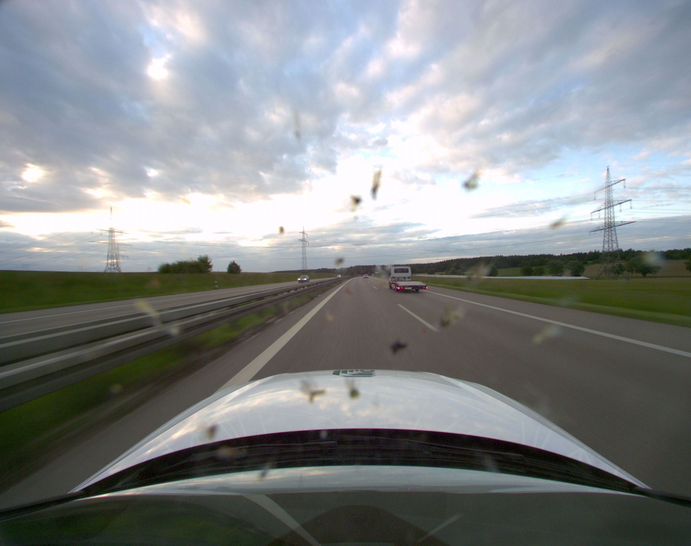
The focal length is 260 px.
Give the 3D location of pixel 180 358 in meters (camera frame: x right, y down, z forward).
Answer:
(-3.08, 1.56, 4.69)

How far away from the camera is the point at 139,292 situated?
25.8m

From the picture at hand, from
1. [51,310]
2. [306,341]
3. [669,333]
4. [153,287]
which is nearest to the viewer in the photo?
[306,341]

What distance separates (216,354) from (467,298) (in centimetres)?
1371

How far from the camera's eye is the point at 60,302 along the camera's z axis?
17.7 meters

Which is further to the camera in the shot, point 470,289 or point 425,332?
point 470,289

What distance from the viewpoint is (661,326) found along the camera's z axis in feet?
23.2

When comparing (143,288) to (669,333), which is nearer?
(669,333)

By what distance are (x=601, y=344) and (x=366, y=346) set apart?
15.9 ft

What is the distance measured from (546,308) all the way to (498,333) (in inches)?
256

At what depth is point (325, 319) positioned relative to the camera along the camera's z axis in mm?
8760

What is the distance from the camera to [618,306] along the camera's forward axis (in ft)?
34.8

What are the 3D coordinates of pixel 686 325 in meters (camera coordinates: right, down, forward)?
(9.27, 1.46, 7.14)

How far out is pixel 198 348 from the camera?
5353mm

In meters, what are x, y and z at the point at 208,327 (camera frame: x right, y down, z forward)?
(-2.96, 1.16, 5.41)

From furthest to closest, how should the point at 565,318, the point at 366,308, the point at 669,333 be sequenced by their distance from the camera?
1. the point at 366,308
2. the point at 565,318
3. the point at 669,333

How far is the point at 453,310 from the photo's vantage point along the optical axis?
10196 mm

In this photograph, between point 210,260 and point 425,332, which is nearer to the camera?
point 425,332

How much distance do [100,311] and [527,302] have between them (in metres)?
22.6

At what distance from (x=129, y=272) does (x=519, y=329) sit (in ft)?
143

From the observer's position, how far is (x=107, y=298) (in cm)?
2094

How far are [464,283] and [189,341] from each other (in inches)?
1050

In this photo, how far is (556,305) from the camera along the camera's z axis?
1167 centimetres
